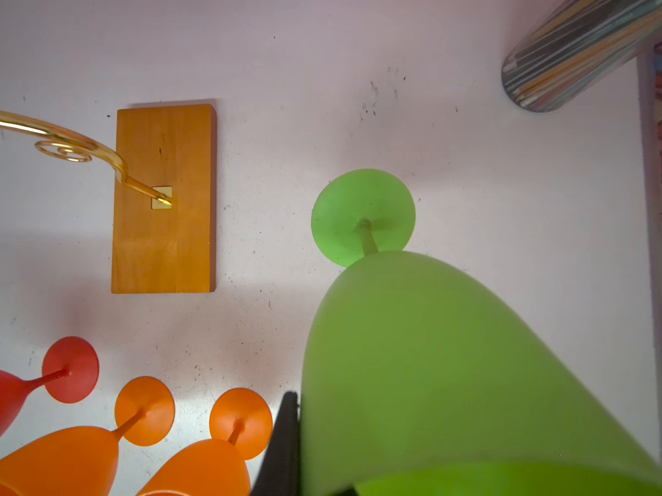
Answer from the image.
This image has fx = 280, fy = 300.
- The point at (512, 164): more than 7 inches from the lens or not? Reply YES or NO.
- YES
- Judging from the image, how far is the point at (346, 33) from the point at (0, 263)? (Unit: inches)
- Approx. 20.8 inches
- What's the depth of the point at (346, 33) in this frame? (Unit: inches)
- Approx. 14.0 inches
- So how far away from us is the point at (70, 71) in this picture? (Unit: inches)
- Approx. 13.2 inches
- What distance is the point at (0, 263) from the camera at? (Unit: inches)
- Approx. 12.2 inches
